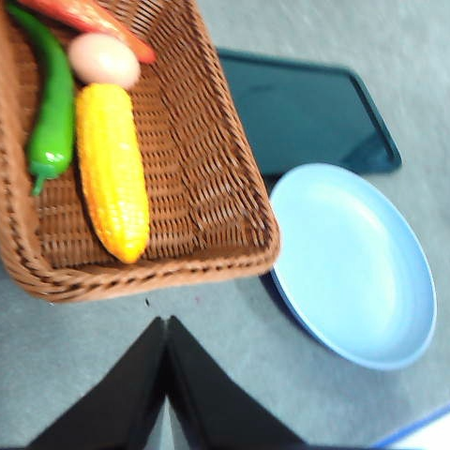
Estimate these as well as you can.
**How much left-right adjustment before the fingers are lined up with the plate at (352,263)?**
right by 0.18 m

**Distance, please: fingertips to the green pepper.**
about 0.23 m

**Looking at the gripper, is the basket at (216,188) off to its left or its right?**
right

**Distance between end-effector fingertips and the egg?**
about 0.28 m

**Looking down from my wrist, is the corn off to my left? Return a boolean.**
true

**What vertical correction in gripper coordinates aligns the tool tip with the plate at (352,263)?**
down by 0.12 m

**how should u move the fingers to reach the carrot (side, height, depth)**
left by 0.07 m, then up by 0.11 m, then forward by 0.28 m

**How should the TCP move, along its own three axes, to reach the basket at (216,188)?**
right by 0.04 m, then down by 0.02 m, then forward by 0.23 m

